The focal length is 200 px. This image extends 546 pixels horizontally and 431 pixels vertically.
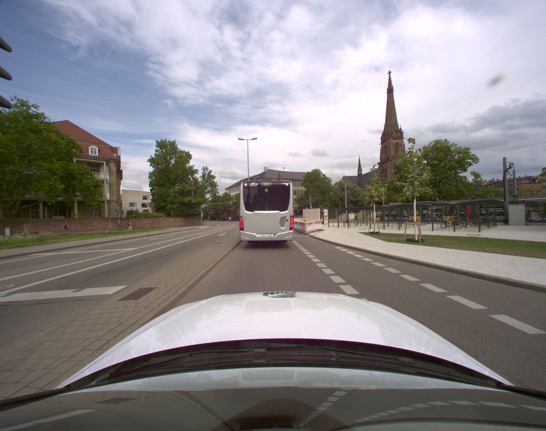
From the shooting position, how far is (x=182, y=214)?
47.3m

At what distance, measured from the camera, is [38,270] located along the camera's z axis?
278 inches

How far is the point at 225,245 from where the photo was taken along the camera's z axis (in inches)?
407

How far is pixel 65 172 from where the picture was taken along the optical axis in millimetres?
30293

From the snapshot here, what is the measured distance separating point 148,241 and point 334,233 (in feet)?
50.9

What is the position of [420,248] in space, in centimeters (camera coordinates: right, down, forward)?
(609, 145, 868)

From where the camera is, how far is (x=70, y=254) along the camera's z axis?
37.1ft

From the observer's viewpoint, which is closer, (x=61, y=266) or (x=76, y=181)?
(x=61, y=266)

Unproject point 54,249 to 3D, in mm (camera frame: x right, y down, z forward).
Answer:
(-14690, 2287, 13501)

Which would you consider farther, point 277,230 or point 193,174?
point 193,174

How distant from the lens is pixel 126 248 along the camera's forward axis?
12.5 meters

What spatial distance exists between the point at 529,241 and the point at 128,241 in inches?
1087

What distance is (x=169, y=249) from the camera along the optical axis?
35.8 ft

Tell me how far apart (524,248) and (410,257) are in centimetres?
716

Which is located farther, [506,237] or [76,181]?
[76,181]

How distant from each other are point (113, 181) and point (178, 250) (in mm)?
48100

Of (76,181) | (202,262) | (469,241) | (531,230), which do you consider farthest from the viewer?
(76,181)

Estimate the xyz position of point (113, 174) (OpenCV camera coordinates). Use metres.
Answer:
(-36.47, -8.76, 45.73)

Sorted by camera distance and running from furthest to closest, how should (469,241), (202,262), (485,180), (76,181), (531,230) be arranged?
(485,180)
(76,181)
(531,230)
(469,241)
(202,262)

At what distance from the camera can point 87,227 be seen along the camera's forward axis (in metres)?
33.3

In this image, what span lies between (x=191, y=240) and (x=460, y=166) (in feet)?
210

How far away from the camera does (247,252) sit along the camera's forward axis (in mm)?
8700

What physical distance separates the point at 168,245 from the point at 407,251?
42.8 feet
